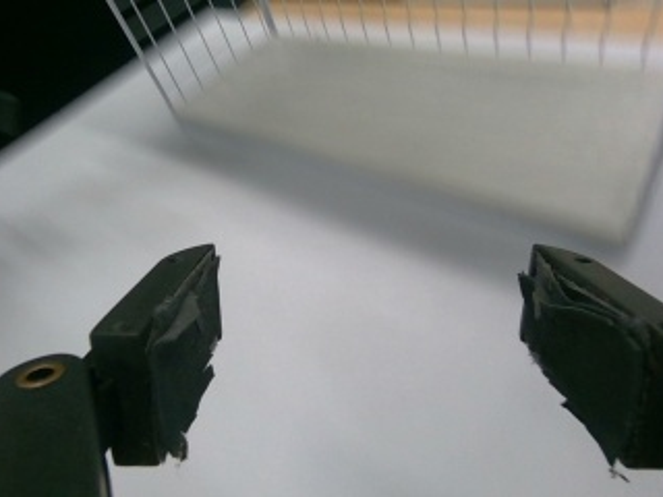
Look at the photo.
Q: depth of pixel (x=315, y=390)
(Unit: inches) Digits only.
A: 8
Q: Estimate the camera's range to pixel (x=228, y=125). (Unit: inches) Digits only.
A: 15
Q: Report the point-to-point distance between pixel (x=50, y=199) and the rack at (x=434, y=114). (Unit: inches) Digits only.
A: 12
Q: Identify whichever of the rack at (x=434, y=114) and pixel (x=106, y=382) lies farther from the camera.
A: rack at (x=434, y=114)
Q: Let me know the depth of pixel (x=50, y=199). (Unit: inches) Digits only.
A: 15
